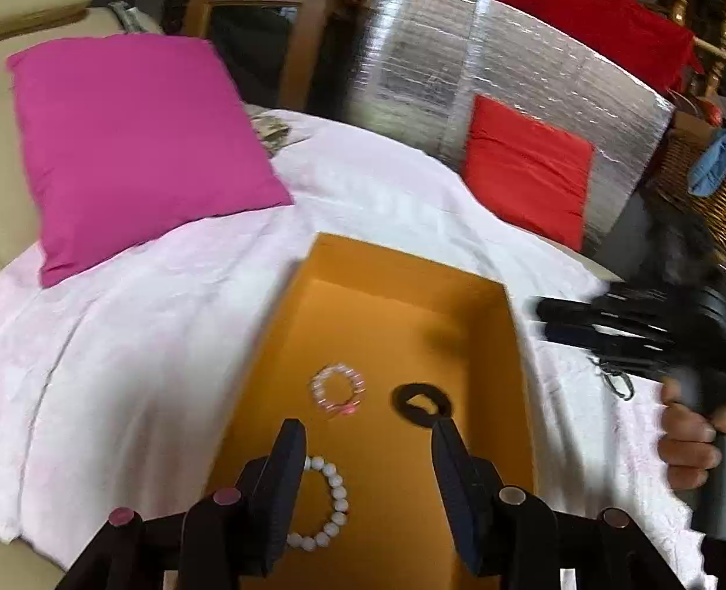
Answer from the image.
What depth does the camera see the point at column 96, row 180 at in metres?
0.310
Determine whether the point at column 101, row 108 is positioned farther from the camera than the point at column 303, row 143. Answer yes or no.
no
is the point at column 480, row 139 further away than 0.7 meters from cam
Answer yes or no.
yes
